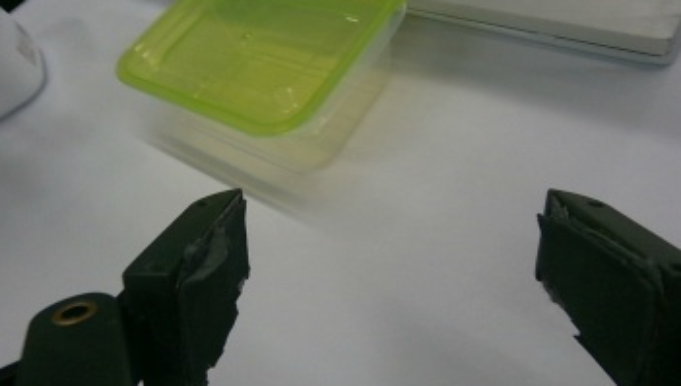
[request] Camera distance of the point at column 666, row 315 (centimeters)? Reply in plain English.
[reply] The camera is separated from the point at column 666, row 315 by 6.3 cm.
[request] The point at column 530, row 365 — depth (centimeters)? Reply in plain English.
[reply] The point at column 530, row 365 appears at a camera distance of 15.1 cm.
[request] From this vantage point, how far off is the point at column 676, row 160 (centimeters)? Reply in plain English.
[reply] The point at column 676, row 160 lies at roughly 17.1 cm from the camera.
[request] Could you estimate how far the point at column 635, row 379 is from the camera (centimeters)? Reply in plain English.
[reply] The camera sees the point at column 635, row 379 at a depth of 6.8 cm.
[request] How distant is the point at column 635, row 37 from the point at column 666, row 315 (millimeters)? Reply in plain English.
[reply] Measured point to point, the point at column 666, row 315 and the point at column 635, row 37 are 181 mm apart.
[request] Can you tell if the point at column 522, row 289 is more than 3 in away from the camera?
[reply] yes
